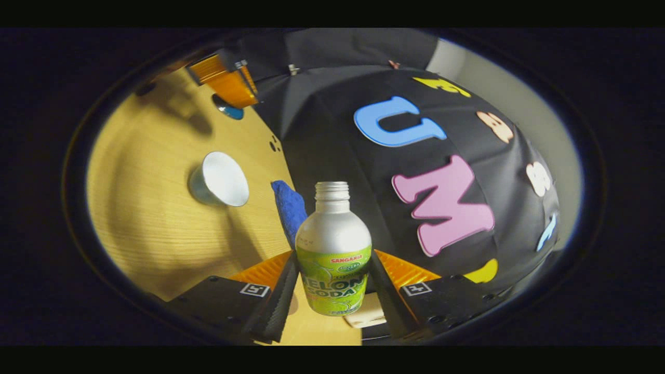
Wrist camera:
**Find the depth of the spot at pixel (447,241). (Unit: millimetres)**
401 mm

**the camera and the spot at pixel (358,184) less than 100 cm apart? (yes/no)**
Yes

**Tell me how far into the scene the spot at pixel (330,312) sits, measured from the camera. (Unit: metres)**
0.113 m

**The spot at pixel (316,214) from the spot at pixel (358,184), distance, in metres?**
0.417 m

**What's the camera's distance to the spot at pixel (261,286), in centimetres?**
7.1 cm

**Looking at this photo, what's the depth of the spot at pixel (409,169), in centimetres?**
47.5 cm

